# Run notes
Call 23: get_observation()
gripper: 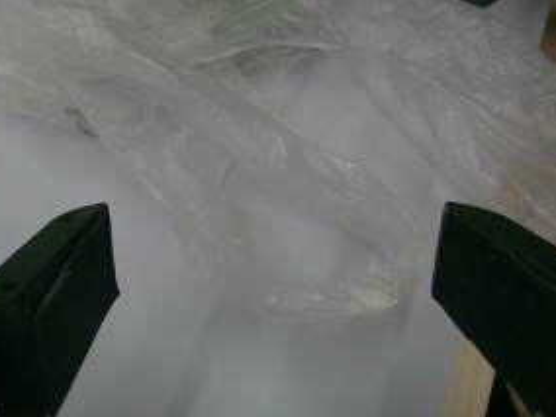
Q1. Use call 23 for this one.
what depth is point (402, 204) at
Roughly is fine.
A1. 0.21 metres

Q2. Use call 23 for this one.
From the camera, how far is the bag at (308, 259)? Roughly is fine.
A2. 0.20 metres

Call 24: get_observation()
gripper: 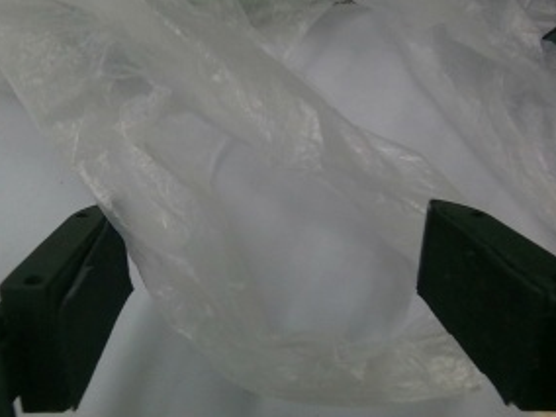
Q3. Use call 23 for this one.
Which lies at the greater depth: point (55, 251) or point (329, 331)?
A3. point (329, 331)

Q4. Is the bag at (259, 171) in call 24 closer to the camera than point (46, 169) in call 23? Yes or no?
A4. yes

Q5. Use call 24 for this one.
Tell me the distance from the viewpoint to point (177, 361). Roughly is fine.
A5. 0.12 metres

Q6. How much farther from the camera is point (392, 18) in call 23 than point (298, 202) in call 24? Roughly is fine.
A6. 0.11 metres

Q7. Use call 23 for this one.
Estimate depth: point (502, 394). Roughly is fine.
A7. 0.20 metres

